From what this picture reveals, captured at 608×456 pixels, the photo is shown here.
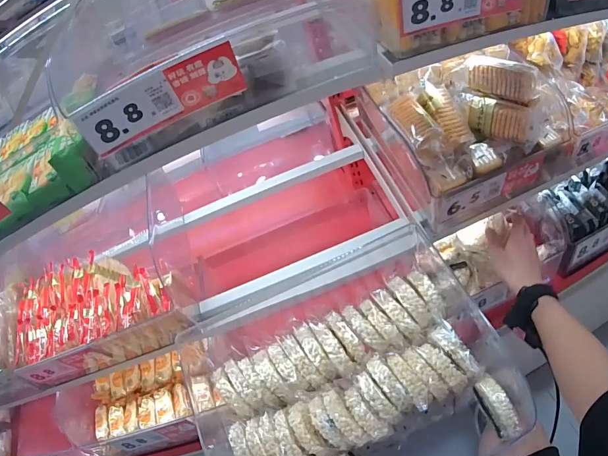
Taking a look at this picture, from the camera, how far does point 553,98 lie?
50.4 centimetres

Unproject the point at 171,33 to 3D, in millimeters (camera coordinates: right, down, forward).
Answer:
(-269, -372, 694)

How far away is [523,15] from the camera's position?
0.39 m

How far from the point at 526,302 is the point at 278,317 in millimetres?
322

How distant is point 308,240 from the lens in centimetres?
94.9

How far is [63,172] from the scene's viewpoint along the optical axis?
0.38 metres

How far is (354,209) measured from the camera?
3.182ft

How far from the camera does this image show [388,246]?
550 millimetres

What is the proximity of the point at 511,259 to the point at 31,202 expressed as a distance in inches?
23.94

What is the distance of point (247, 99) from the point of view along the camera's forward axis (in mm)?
400

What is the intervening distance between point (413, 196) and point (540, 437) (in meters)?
0.41

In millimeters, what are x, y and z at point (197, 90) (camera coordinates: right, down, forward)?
(-105, -131, 367)

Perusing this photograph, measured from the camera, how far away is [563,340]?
0.38 m

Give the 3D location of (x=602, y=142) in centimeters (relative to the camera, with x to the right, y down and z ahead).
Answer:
(45.8, -13.4, 49.1)

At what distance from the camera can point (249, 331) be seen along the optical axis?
20.82 inches

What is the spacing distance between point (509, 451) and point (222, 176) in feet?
3.56
